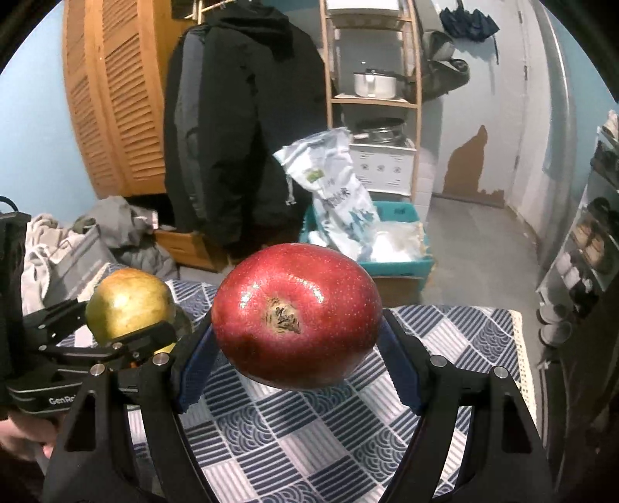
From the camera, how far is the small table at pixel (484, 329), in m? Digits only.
0.339

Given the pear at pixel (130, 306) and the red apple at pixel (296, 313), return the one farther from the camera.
pear

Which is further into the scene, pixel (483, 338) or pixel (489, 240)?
pixel (489, 240)

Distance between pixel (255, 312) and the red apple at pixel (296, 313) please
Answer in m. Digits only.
0.015

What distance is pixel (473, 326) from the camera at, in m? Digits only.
0.349

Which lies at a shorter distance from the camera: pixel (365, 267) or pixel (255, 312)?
pixel (255, 312)

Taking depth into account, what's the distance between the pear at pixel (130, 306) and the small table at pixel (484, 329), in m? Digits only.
0.528

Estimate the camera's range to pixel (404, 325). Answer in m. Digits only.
0.380

